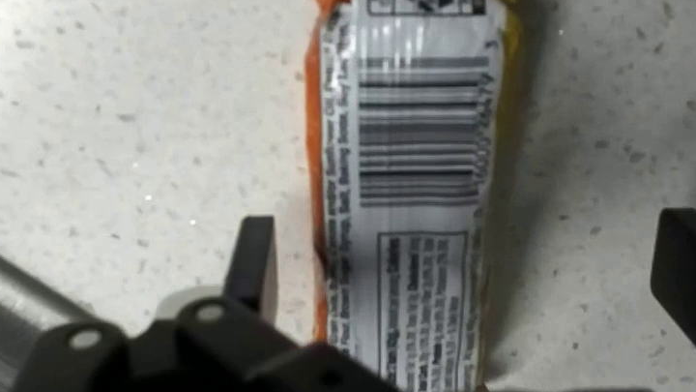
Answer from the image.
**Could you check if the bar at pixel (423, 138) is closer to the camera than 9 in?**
yes

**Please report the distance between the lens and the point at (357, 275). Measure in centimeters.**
around 15.5 cm

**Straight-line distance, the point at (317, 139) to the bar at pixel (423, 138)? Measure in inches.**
around 0.9 in

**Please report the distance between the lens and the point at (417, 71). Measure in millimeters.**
around 133 mm

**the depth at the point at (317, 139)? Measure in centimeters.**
around 14.5 cm

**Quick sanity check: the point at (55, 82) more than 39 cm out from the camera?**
no

